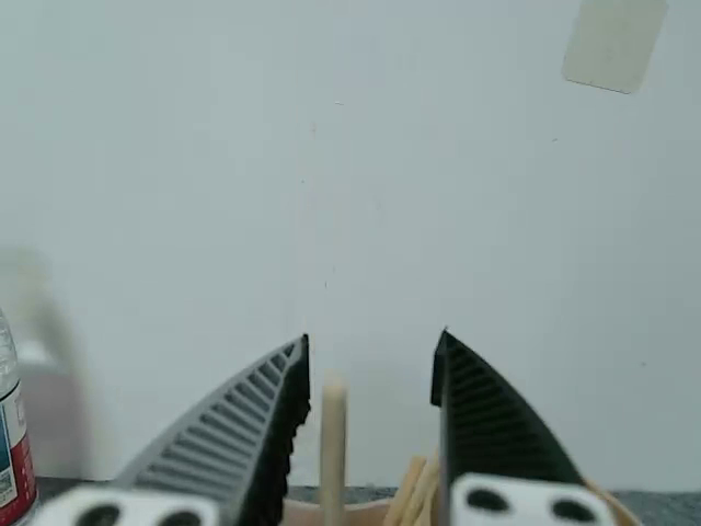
closer one (the surface at (x=467, y=107), the surface at (x=507, y=355)) ... The surface at (x=467, y=107)
Euclidean distance the surface at (x=507, y=355) to the surface at (x=177, y=199) ... 27.2 centimeters
distance between the surface at (x=204, y=193) and the surface at (x=326, y=300) ... 11.4 centimeters
